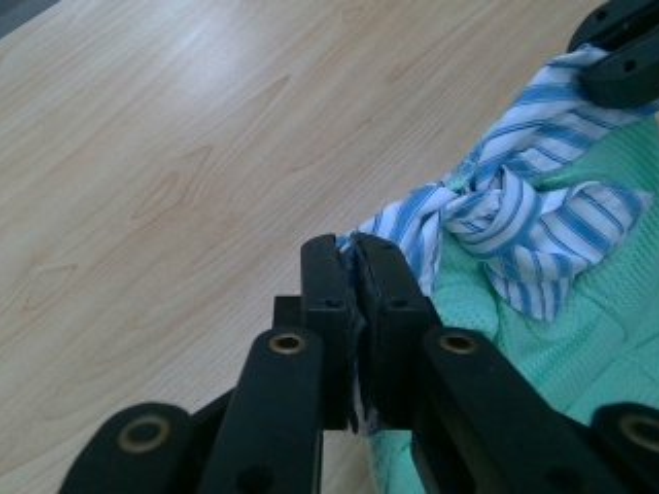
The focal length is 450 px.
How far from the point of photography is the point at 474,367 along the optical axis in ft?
0.215

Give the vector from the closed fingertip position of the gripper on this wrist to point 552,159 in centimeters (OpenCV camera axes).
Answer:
(6.3, -3.3, 2.0)

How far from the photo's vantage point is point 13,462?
0.596ft

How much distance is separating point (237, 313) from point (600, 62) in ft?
0.554

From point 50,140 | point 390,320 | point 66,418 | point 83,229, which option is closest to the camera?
point 390,320

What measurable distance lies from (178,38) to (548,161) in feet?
0.867

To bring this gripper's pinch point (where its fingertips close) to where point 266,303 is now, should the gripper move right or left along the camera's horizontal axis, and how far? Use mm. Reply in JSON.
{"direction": "left", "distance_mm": 33}

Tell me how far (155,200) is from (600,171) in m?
0.205

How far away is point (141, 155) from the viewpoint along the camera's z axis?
0.837ft

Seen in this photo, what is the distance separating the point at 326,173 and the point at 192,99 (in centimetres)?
10.1

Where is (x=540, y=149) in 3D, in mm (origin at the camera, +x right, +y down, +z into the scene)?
(61, -28, 134)

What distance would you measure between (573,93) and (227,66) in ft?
0.722

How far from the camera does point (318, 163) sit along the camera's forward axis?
0.836 ft

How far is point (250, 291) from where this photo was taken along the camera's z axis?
0.219 meters

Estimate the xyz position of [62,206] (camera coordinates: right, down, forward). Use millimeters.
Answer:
(-149, -22, 239)

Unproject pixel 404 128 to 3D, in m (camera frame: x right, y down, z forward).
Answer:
(0.044, -0.070, 0.267)

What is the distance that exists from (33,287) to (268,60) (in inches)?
7.68

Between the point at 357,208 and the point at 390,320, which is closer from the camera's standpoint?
the point at 390,320

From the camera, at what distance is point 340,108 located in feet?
0.898

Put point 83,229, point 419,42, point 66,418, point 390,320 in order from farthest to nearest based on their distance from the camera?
point 419,42, point 83,229, point 66,418, point 390,320

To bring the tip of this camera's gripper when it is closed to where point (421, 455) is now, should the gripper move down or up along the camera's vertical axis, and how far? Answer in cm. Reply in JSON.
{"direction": "down", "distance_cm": 2.6}

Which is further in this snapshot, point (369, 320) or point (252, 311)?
point (252, 311)

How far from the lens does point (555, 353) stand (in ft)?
0.608

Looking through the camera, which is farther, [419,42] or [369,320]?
[419,42]

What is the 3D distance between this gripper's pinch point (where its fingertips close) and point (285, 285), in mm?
111

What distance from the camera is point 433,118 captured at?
0.888ft

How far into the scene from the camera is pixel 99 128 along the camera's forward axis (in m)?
0.264
